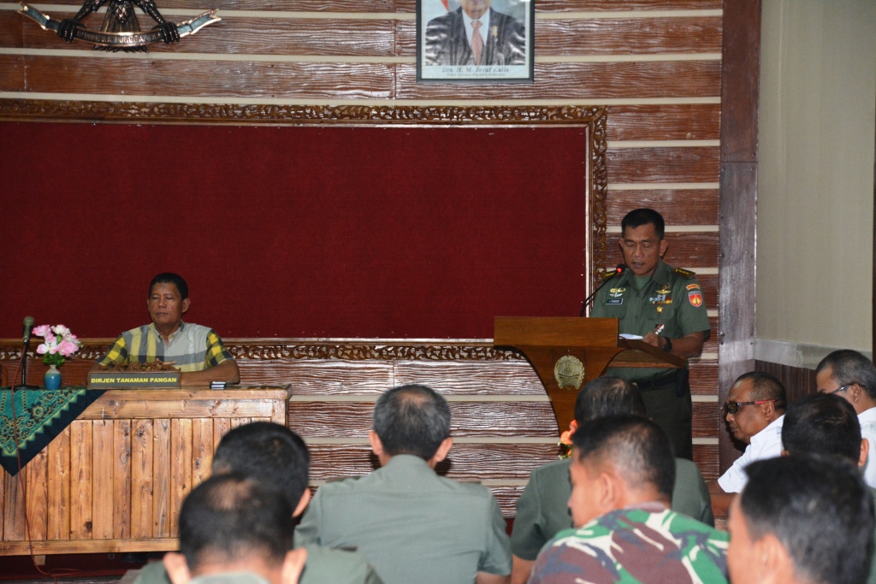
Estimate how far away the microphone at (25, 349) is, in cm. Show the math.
Edge pixels: (27, 316), (27, 389)
Actual size across the view ≈ 32.5 cm
Size in the image = 389 - 316 = 73 px
Focal length ≈ 6190 px
Distance from the camera = focal length × actual size / size in the image = 6190 × 32.5 / 73 = 2755.8 cm
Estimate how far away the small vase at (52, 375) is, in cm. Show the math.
Edge pixels: (52, 364), (52, 390)
Actual size across the view ≈ 11.4 cm
Size in the image = 390 - 364 = 26 px
Distance from the camera = focal length × actual size / size in the image = 6190 × 11.4 / 26 = 2714.1 cm
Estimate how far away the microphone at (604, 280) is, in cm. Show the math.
Edge pixels: (624, 264), (578, 315)
Actual size across the view ≈ 27.6 cm
Size in the image = √((624 - 578)² + (315 - 264)²) = 69 px
Distance from the camera = focal length × actual size / size in the image = 6190 × 27.6 / 69 = 2476.0 cm
